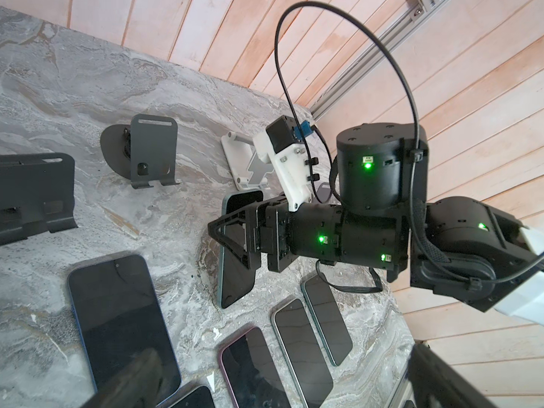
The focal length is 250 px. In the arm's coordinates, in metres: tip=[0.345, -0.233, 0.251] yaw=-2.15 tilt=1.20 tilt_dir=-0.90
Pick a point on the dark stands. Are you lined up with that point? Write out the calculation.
Dark stands: pixel (12, 194)
Spot straight below the gripper: (122, 393)
Gap right in the image: about -0.130 m
Gap up in the image: about 0.113 m
Image right, in the arm's axes = (cos(yaw), sin(yaw)) = (cos(-2.15), sin(-2.15)) = (-0.547, -0.837)
Image up, in the arm's axes = (-sin(yaw), cos(yaw)) = (0.837, -0.547)
Move = gap right * image right + gap up * image up = -0.130 * (-0.547, -0.837) + 0.113 * (0.837, -0.547) = (0.166, 0.047) m
Target = tip + move = (0.345, -0.233) + (0.166, 0.047) = (0.511, -0.186) m
Distance to move = sqrt(0.166^2 + 0.047^2) = 0.173 m
Lined up (within 0.02 m)? 0.173 >= 0.02, so no
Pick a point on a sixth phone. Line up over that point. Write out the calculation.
Sixth phone: pixel (237, 284)
Spot straight below the gripper: (122, 393)
Gap right in the image: about 0.105 m
Gap up in the image: about 0.124 m
Image right, in the arm's axes = (cos(yaw), sin(yaw)) = (cos(-2.15), sin(-2.15)) = (-0.547, -0.837)
Image up, in the arm's axes = (-sin(yaw), cos(yaw)) = (0.837, -0.547)
Move = gap right * image right + gap up * image up = 0.105 * (-0.547, -0.837) + 0.124 * (0.837, -0.547) = (0.046, -0.156) m
Target = tip + move = (0.345, -0.233) + (0.046, -0.156) = (0.391, -0.389) m
Distance to move = sqrt(0.046^2 + (-0.156)^2) = 0.163 m
Lined up to begin with (within 0.02 m)? 0.163 >= 0.02, so no
